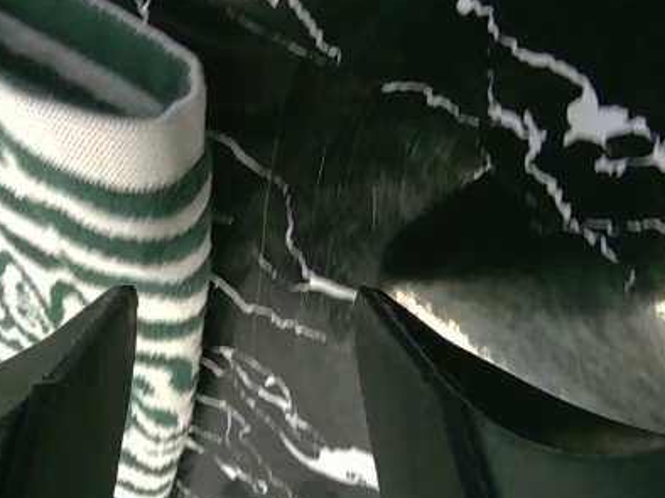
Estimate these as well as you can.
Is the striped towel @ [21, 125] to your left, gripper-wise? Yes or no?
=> yes
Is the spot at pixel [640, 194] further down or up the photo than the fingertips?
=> up
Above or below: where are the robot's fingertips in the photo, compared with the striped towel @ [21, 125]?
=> below
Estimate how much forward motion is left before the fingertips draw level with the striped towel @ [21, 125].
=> 25 mm
